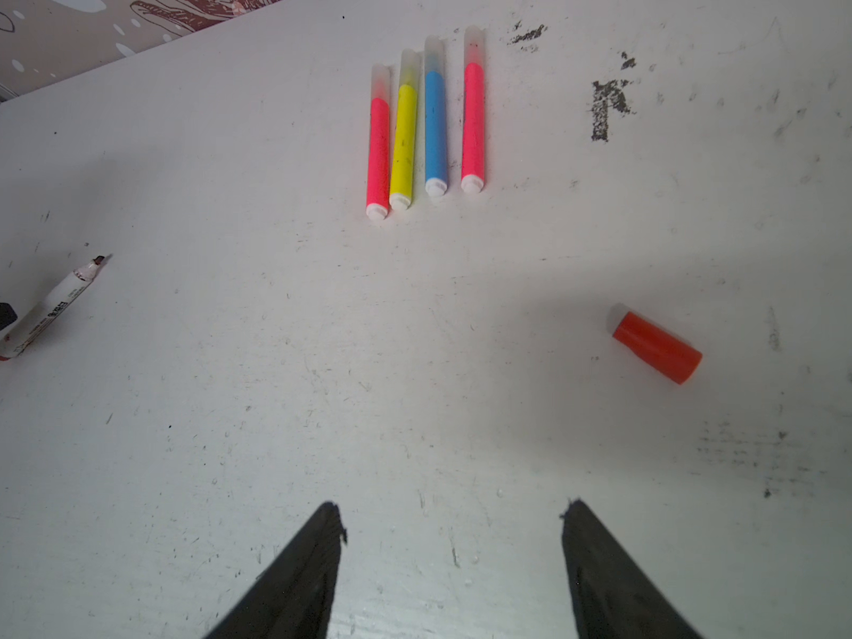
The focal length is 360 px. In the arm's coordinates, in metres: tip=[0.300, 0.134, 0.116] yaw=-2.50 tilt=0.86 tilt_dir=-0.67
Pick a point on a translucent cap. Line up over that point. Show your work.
Translucent cap: at (434, 52)
Going straight down, the gripper lands at: (506, 486)
Offset right in the picture ≈ -0.041 m
Offset up in the picture ≈ 0.304 m
Picture right, in the arm's axes = (cos(yaw), sin(yaw)) = (cos(-2.50), sin(-2.50)) = (-0.801, -0.598)
Picture up, in the arm's axes = (-sin(yaw), cos(yaw)) = (0.598, -0.801)
Move = offset right × picture right + offset up × picture up = -0.041 × (-0.801, -0.598) + 0.304 × (0.598, -0.801) = (0.215, -0.219) m
New position = tip + move = (0.300, 0.134) + (0.215, -0.219) = (0.515, -0.085) m
Distance to move = √(0.215² + (-0.219)²) = 0.307 m
Lined up already (within 0.02 m)? 0.307 ≥ 0.02, so no
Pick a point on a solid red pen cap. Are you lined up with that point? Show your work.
Solid red pen cap: at (656, 346)
Going straight down, the gripper lands at: (506, 486)
Offset right in the picture ≈ 0.079 m
Offset up in the picture ≈ 0.061 m
Picture right, in the arm's axes = (cos(yaw), sin(yaw)) = (cos(-2.50), sin(-2.50)) = (-0.801, -0.598)
Picture up, in the arm's axes = (-sin(yaw), cos(yaw)) = (0.598, -0.801)
Move = offset right × picture right + offset up × picture up = 0.079 × (-0.801, -0.598) + 0.061 × (0.598, -0.801) = (-0.027, -0.096) m
New position = tip + move = (0.300, 0.134) + (-0.027, -0.096) = (0.273, 0.038) m
Distance to move = √((-0.027)² + (-0.096)²) = 0.100 m
Lined up (within 0.02 m)? 0.100 ≥ 0.02, so no
